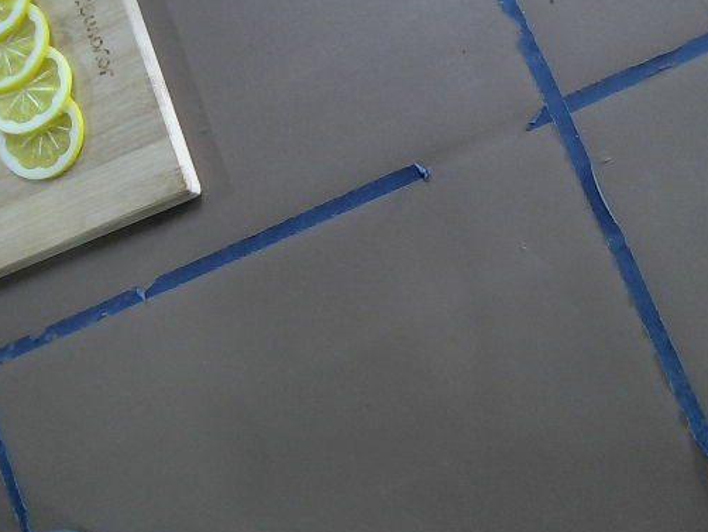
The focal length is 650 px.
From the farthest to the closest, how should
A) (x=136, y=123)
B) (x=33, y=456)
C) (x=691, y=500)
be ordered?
(x=33, y=456)
(x=136, y=123)
(x=691, y=500)

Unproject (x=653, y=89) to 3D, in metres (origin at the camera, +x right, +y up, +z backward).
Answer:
(0.165, 0.097, -0.353)

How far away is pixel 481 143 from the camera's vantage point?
36.9 centimetres

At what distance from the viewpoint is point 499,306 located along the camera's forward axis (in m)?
0.369

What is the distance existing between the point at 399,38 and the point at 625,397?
23.8cm

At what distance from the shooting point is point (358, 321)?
0.382m

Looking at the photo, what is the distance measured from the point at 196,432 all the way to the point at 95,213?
0.145 m

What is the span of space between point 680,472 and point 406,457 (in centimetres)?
14.7

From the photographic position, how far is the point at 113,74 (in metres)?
0.389

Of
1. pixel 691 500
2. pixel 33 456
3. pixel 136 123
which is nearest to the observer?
pixel 691 500

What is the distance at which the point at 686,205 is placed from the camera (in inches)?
13.82

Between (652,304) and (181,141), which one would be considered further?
(181,141)

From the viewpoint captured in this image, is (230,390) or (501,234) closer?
(501,234)

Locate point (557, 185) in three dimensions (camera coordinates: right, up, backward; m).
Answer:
(0.114, 0.045, -0.362)

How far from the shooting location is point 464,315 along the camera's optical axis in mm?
372

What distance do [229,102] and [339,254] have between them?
0.115 m

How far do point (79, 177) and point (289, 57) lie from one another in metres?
0.146

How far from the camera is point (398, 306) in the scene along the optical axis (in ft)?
1.241

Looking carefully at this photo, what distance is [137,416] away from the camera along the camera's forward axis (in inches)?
16.00

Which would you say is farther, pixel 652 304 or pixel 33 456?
pixel 33 456

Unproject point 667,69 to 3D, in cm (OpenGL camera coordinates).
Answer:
(17.2, 10.7, -35.2)

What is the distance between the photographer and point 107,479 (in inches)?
16.14

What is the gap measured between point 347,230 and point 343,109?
0.072 metres
